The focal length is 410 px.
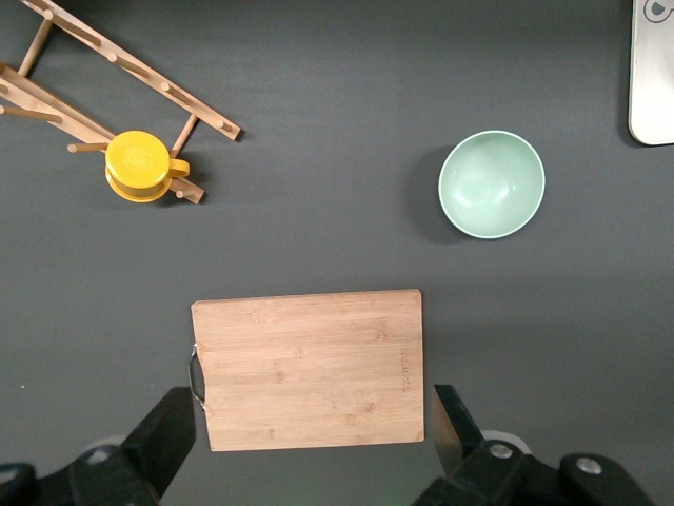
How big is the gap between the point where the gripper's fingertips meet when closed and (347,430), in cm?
50.1

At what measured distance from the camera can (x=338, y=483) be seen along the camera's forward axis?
651 millimetres

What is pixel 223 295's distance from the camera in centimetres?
59.7

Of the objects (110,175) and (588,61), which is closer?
(110,175)

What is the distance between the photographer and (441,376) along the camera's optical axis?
618 millimetres

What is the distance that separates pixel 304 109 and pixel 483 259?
12.90 inches

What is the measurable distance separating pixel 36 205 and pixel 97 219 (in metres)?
0.088

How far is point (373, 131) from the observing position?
1.821ft

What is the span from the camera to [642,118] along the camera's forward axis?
1.784 ft

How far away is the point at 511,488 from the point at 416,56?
551mm

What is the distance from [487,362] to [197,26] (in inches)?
24.46

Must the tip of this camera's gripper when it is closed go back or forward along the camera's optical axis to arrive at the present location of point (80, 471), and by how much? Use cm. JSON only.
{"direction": "back", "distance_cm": 6.5}

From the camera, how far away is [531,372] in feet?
2.022

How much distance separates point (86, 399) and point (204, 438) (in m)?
0.192

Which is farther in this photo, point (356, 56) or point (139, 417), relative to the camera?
point (139, 417)

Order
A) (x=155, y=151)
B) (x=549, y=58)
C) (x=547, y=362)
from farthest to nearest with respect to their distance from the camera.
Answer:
(x=547, y=362), (x=549, y=58), (x=155, y=151)

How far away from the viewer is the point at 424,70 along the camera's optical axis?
1.775 feet

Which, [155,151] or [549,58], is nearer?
[155,151]

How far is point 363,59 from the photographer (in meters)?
0.539

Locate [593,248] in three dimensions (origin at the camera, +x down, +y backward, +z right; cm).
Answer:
(-1.3, -58.2, 36.4)

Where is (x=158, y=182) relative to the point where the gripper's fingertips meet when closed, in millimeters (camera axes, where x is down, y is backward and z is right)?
(-148, -304, -199)

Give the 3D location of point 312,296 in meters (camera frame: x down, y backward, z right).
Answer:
(0.056, -0.586, -0.040)

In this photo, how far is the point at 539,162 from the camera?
0.512m

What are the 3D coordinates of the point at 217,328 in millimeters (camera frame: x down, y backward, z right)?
(103, -592, -178)

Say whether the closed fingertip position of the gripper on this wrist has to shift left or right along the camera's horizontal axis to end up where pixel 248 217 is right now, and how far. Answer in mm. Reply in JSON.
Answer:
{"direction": "left", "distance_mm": 120}

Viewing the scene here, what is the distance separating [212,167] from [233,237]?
10.2cm

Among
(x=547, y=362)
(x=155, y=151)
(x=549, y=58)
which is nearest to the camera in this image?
(x=155, y=151)
